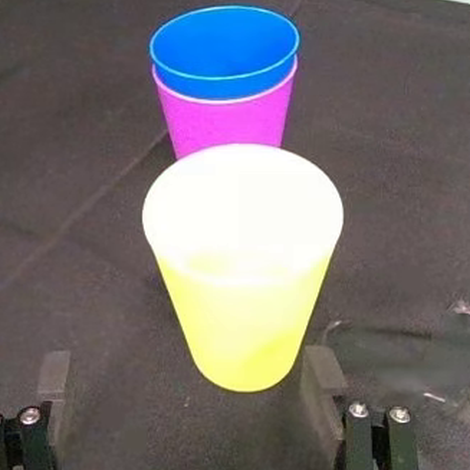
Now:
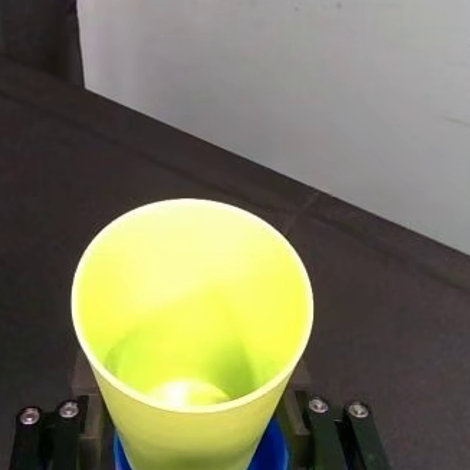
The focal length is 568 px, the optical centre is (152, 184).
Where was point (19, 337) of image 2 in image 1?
[59, 98]
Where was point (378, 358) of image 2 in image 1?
[385, 77]
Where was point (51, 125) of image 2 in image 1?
out of view
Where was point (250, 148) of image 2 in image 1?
hidden
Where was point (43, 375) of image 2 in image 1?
[84, 119]
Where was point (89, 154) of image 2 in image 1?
out of view
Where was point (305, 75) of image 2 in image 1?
out of view
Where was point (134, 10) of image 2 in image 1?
out of view
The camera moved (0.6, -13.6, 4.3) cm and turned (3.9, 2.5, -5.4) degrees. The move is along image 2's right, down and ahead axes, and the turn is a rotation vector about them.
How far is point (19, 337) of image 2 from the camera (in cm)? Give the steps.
Match in image 1: (59, 98)
Lens distortion: small
Corrected for the turn = (59, 98) rotated by (-3.9, -2.5, 5.4) degrees = (41, 127)
Shift in y = 127 - 337 = -210 px
Pixels from centre = 127 - 184 = -57 px
Depth = (focal length * move down - pixels from centre * move ahead) / shift = (568 * (-13.6) - (-57) * 4.3) / (-210) = (-7724.8 - (-245.1)) / (-210) = -7479.7 / (-210) = 35.6 cm
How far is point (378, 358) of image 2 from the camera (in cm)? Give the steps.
Match in image 1: (385, 77)
Lens distortion: small
Corrected for the turn = (385, 77) rotated by (-3.9, -2.5, 5.4) degrees = (362, 139)
Shift in y = 139 - 358 = -219 px
Pixels from centre = 139 - 184 = -45 px
Depth = (focal length * move down - pixels from centre * move ahead) / shift = (568 * (-13.6) - (-45) * 4.3) / (-219) = (-7724.8 - (-193.5)) / (-219) = -7531.3 / (-219) = 34.4 cm
